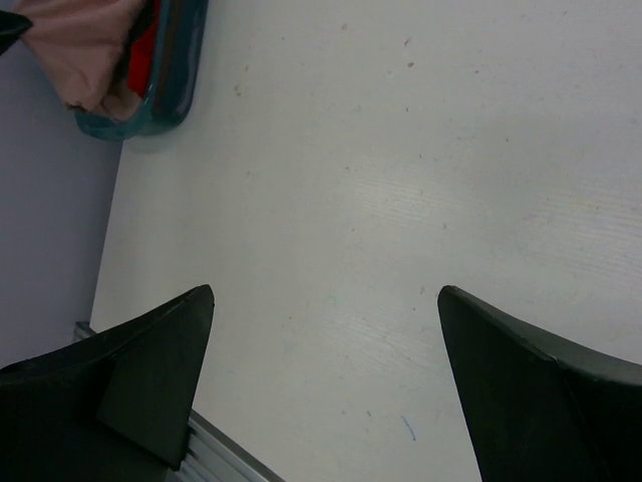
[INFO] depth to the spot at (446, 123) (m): 0.382
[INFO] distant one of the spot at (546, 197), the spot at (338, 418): spot at (338, 418)
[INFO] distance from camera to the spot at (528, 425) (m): 0.084
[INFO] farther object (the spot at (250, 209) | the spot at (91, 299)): spot at (91, 299)
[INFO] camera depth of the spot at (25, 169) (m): 0.654
